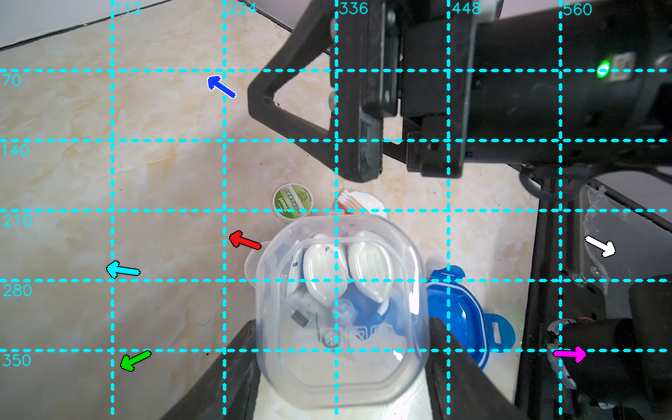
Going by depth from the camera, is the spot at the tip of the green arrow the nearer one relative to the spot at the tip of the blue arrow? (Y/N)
Y
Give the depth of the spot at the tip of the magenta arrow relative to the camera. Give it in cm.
22.0 centimetres
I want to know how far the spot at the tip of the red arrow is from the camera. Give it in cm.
24.4 centimetres
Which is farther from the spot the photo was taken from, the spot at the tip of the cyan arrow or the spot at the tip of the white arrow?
the spot at the tip of the white arrow
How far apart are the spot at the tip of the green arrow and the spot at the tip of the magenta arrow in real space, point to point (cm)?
39.8 centimetres
